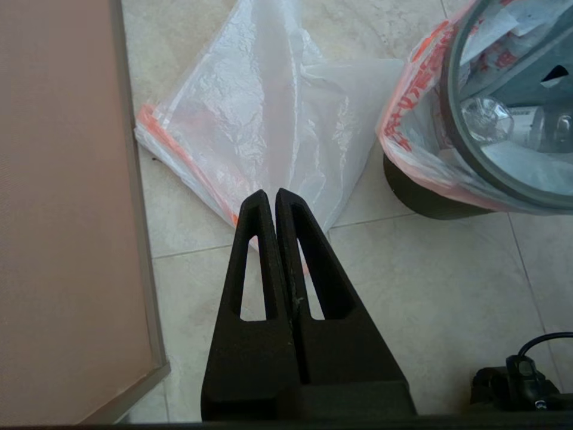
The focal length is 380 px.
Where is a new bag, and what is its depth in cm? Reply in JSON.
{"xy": [264, 120], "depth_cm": 65.1}
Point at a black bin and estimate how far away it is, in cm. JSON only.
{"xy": [419, 200], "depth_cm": 60.5}
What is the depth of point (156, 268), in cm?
66.5
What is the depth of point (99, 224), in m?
0.486
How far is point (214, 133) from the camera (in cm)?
67.2
